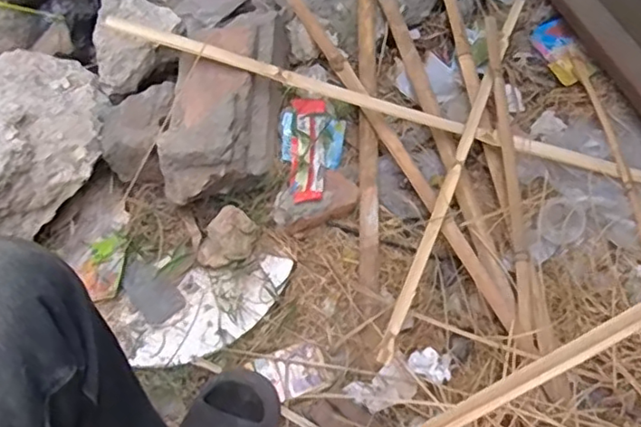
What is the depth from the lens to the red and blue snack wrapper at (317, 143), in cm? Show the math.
Edge pixels: (312, 97), (312, 202)
True size across the line of sight ≈ 17.5 cm
Size in pixels = 202 - 97 = 105 px
Focal length ≈ 590 px
Depth = focal length × true size / size in pixels = 590 × 17.5 / 105 = 98.3 cm
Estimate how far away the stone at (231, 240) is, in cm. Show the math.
Edge pixels: (236, 206), (213, 269)
True size across the line of sight ≈ 10.2 cm
Size in pixels = √((236 - 213)² + (269 - 206)²) = 67 px
Depth = focal length × true size / size in pixels = 590 × 10.2 / 67 = 89.8 cm
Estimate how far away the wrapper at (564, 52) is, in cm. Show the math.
Edge pixels: (540, 23), (580, 81)
True size across the line of sight ≈ 13.3 cm
Size in pixels = √((580 - 540)² + (81 - 23)²) = 70 px
Depth = focal length × true size / size in pixels = 590 × 13.3 / 70 = 112.1 cm
